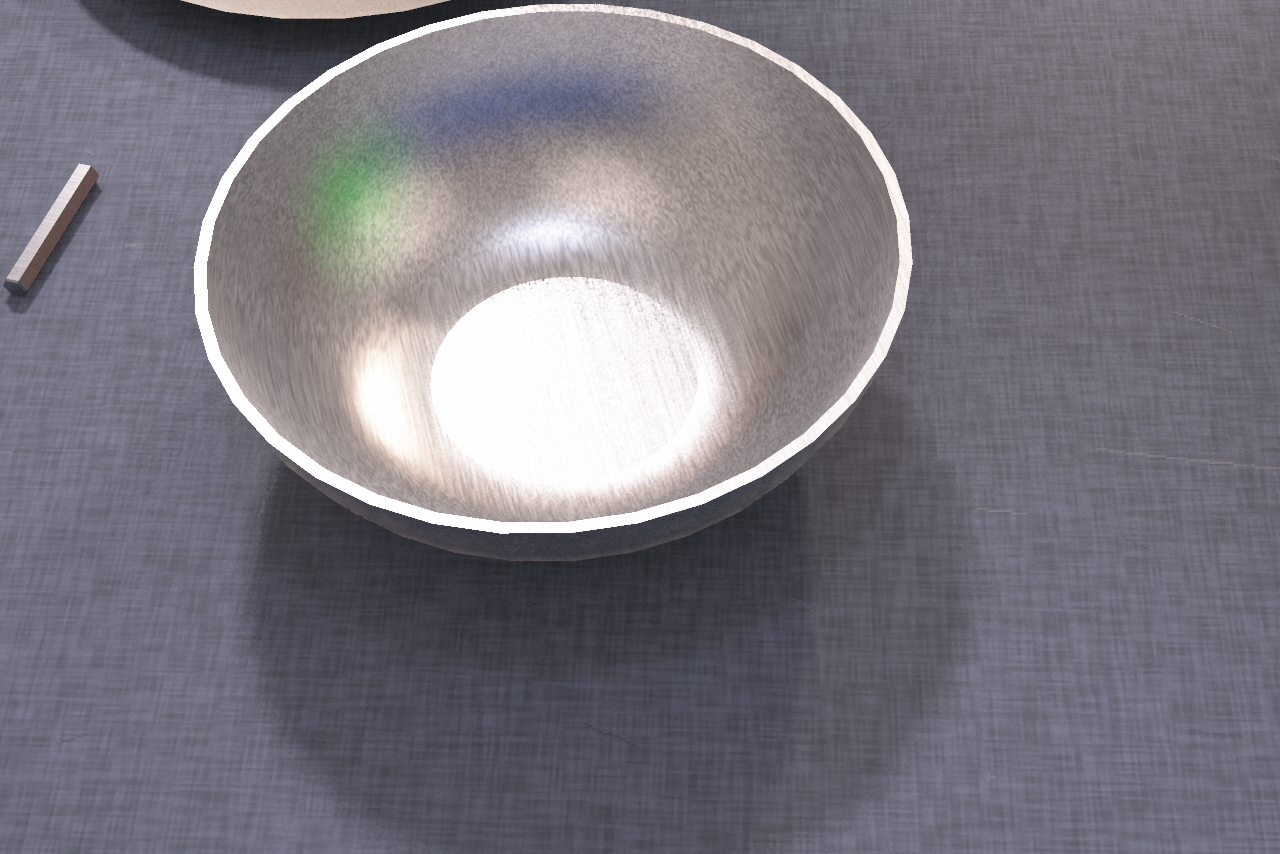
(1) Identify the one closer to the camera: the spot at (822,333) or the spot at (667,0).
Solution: the spot at (822,333)
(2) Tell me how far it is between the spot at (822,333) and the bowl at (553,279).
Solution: approximately 3.1 in
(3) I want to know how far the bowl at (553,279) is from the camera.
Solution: approximately 23.0 in
